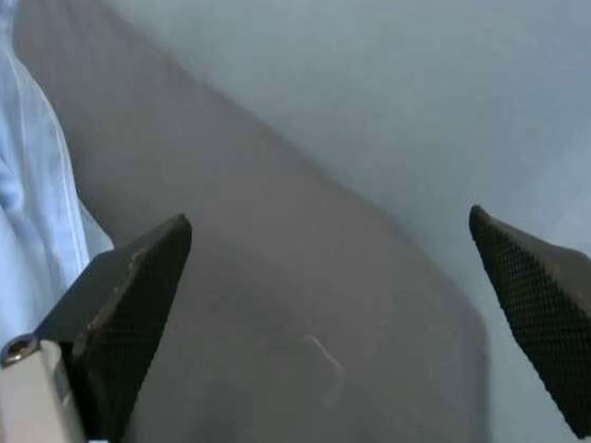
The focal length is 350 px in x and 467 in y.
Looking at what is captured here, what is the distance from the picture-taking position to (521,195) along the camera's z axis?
1.308 feet

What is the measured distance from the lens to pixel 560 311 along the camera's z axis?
0.081 m

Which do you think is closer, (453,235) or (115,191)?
(115,191)

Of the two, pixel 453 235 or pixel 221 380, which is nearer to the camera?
pixel 221 380

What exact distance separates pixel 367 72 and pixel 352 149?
7.7 cm

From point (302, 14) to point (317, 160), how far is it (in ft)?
0.464

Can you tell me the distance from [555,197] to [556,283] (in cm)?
36.6

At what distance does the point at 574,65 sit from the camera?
0.338 meters

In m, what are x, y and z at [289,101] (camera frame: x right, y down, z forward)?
(-0.008, -0.120, 0.465)

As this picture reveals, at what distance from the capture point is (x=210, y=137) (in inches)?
17.32

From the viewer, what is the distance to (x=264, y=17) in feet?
1.426

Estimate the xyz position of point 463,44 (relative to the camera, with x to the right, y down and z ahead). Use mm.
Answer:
(180, -142, 367)

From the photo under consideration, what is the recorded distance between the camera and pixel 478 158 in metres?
0.403

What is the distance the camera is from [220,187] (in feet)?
1.272

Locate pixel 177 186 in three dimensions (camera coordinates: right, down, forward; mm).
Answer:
(-122, -27, 362)

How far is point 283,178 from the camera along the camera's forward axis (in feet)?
1.457

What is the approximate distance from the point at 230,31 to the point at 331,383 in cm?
35.4

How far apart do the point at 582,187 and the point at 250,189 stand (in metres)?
0.354

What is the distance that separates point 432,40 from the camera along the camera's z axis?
37.7cm

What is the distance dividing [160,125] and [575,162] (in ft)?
1.509
